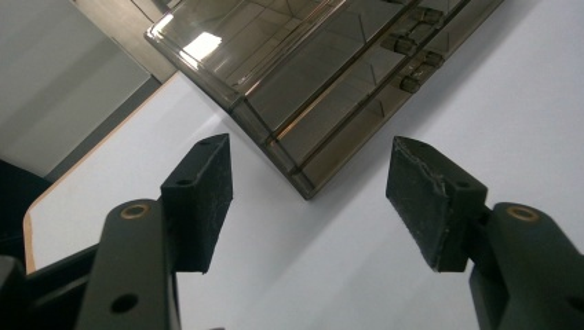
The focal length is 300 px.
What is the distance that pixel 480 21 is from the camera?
22.8 cm

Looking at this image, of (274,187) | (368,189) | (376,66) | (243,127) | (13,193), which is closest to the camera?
(243,127)

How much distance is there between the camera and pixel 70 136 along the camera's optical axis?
1.363 metres

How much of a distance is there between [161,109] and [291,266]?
24.4cm

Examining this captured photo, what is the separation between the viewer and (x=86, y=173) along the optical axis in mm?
334

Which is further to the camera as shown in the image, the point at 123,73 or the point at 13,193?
the point at 123,73

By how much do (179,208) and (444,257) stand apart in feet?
0.237

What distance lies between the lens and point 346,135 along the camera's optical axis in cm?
19.9

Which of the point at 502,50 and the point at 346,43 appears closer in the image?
the point at 346,43

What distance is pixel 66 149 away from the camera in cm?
136.6

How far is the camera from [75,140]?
54.22 inches

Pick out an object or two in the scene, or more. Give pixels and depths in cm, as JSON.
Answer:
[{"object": "box", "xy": [324, 76], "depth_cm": 15.7}, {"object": "small drawer pulls", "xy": [405, 65], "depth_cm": 19.7}]

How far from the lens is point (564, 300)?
0.050m

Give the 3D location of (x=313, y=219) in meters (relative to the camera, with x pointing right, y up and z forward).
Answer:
(0.015, -0.037, 0.205)

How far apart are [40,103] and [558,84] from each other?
5.418 ft

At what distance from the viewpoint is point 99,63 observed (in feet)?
4.467

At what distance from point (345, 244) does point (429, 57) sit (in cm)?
14.0

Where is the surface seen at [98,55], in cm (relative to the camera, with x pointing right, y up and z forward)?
(-88.1, 50.0, 134.9)
